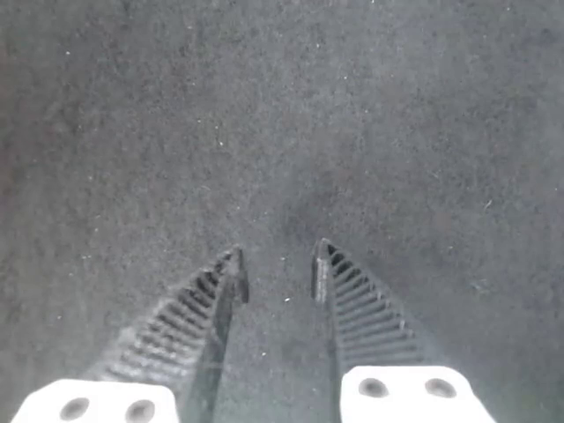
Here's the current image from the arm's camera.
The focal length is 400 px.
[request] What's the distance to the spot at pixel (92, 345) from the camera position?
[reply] ~0.153 meters
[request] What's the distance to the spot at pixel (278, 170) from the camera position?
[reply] ~0.147 meters
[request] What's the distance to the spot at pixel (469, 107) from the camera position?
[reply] ~0.142 meters
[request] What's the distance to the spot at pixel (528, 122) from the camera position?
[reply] ~0.142 meters
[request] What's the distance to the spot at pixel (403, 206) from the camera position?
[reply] ~0.145 meters
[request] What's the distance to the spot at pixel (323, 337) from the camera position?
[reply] ~0.148 meters
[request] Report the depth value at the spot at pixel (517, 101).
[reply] ~0.142 meters
